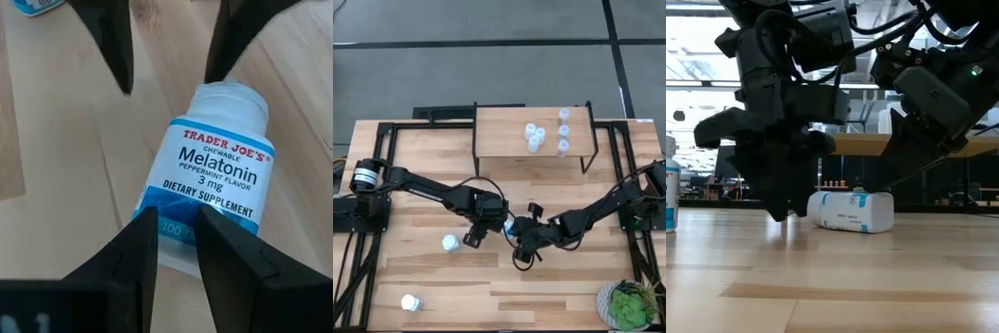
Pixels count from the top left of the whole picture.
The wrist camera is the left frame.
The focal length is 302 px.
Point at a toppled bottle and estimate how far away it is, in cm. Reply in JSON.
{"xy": [206, 180], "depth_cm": 11.7}
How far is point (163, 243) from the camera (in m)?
0.112
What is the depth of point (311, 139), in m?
0.172
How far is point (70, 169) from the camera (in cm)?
16.1
